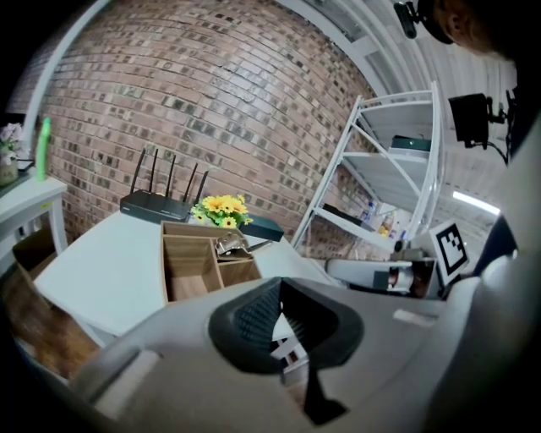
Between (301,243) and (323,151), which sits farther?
(301,243)

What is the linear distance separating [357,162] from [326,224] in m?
0.530

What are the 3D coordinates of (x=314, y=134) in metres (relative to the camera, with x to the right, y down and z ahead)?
(0.250, -0.501, 0.699)

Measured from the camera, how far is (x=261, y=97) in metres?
0.518

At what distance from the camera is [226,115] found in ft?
1.638

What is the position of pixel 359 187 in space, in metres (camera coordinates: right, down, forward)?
(0.780, -0.257, 1.034)

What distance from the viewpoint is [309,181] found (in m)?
0.806

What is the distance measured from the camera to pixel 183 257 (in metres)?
0.217

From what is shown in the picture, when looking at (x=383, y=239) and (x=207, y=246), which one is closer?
(x=207, y=246)

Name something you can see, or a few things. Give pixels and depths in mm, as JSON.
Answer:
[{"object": "container", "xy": [188, 239], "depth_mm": 213}]

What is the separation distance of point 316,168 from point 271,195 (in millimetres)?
352

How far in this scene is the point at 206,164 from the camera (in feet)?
1.808

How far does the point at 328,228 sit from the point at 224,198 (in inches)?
35.76

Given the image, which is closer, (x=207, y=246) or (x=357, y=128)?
(x=207, y=246)

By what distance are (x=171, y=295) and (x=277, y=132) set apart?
0.775 m

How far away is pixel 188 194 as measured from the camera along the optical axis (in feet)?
1.846

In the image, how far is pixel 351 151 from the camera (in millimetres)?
851

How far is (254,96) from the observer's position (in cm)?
50.4
